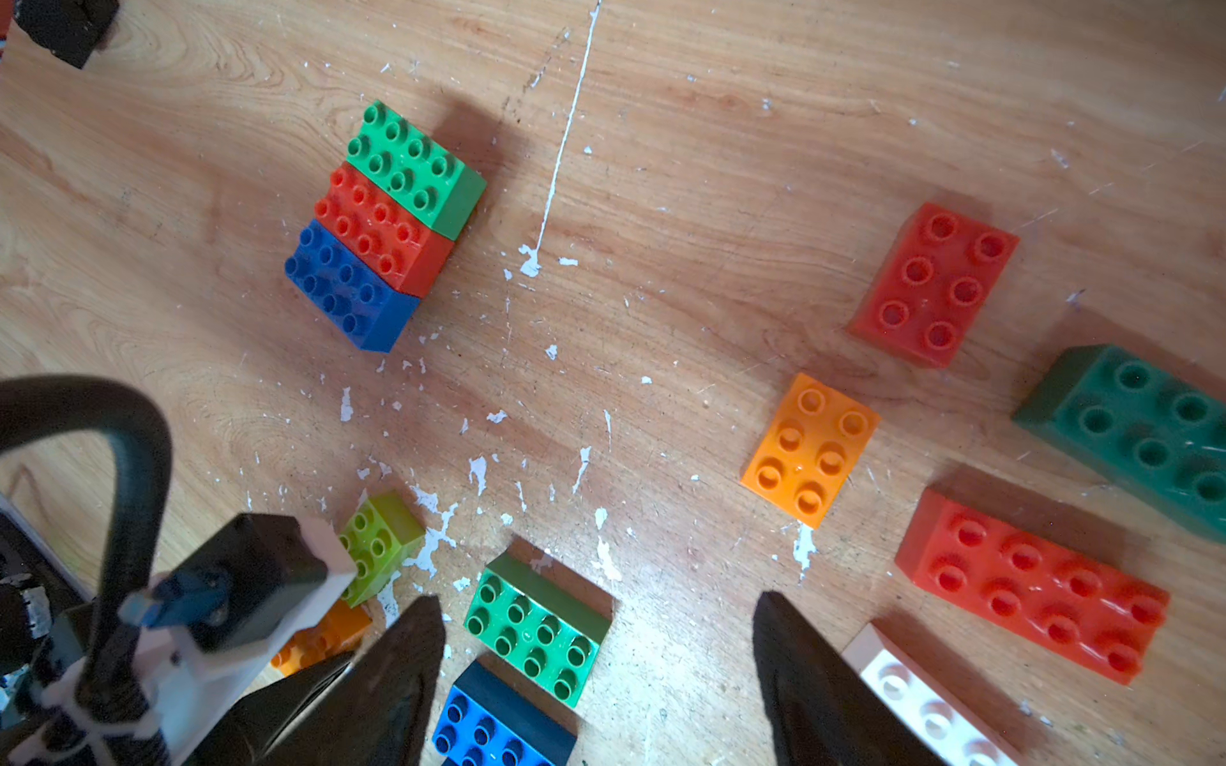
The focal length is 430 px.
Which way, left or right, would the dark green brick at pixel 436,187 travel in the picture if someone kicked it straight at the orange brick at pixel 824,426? right
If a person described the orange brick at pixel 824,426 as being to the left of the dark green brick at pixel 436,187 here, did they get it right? no
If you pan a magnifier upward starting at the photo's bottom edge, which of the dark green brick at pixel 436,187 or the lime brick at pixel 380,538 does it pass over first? the lime brick
